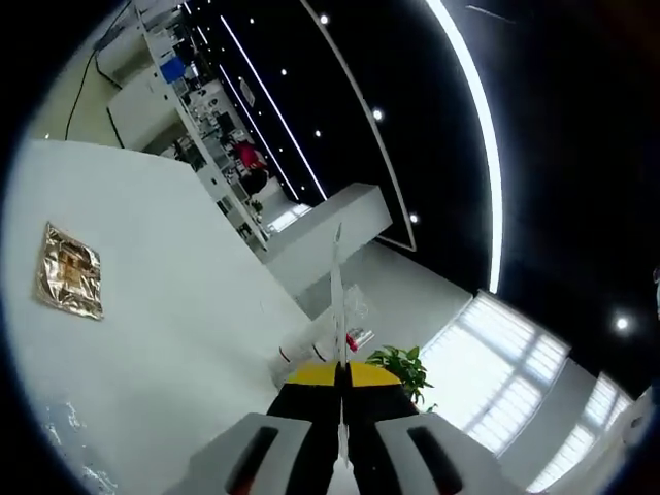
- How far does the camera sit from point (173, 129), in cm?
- It's roughly 166.4 cm from the lens.
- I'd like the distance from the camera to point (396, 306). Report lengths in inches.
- I'd say 117.0 in.
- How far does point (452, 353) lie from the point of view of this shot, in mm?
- About 2173 mm from the camera.
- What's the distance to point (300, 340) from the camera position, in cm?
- Around 29.2 cm.
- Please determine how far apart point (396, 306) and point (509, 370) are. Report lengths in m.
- Around 1.819 m.
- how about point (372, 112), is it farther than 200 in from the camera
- no
